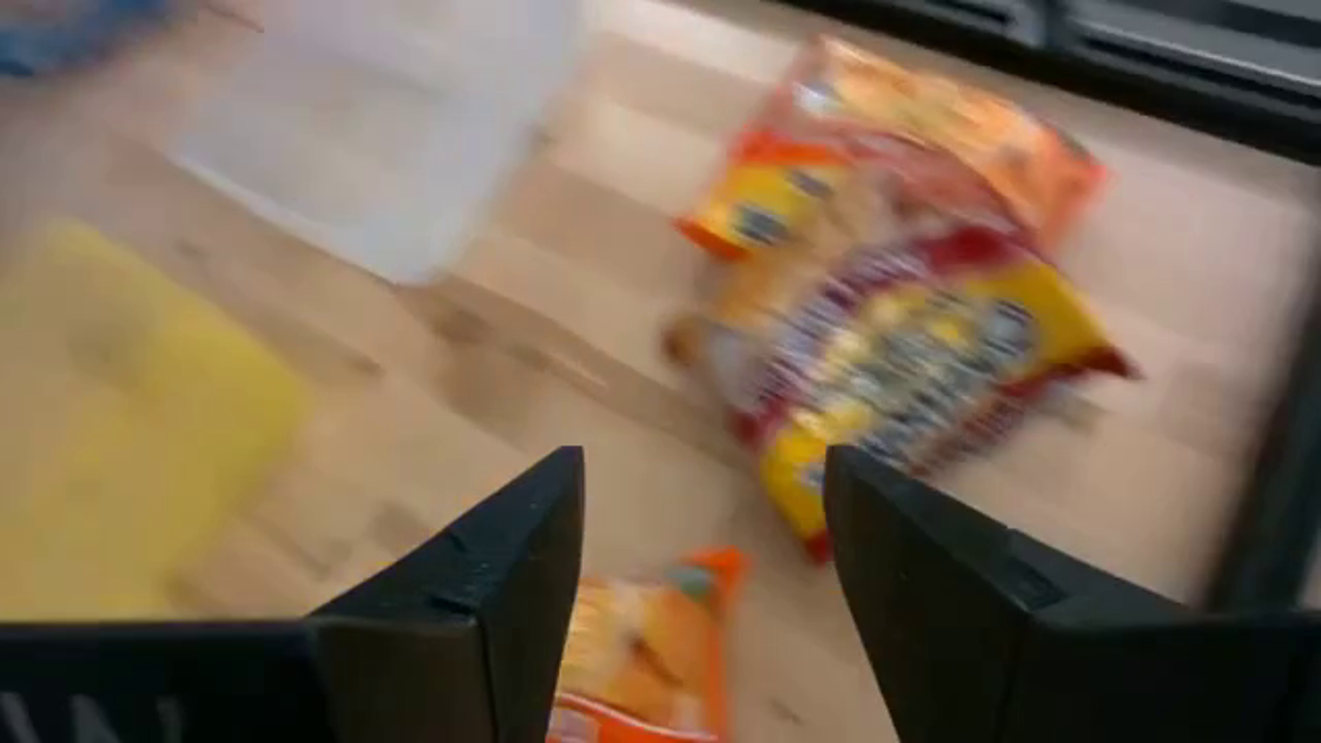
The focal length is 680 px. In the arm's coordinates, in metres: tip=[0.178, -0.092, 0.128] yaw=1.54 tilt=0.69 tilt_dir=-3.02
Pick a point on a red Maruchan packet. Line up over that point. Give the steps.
Red Maruchan packet: pixel (847, 100)
Going straight down, the gripper lands at: (734, 546)
Error right in the picture ≈ 0.047 m
Error up in the picture ≈ 0.160 m
Picture right, in the arm's axes = (cos(yaw), sin(yaw)) = (cos(1.54), sin(1.54)) = (0.031, 1.000)
Picture up, in the arm's axes = (-sin(yaw), cos(yaw)) = (-1.000, 0.031)
Move = error right × picture right + error up × picture up = 0.047 × (0.031, 1.000) + 0.160 × (-1.000, 0.031) = (-0.159, 0.052) m
Target = tip + move = (0.178, -0.092) + (-0.159, 0.052) = (0.019, -0.040) m
Length of the move = √((-0.159)² + 0.052²) = 0.167 m
Lined up before the move (within 0.02 m)? 0.167 ≥ 0.02, so no
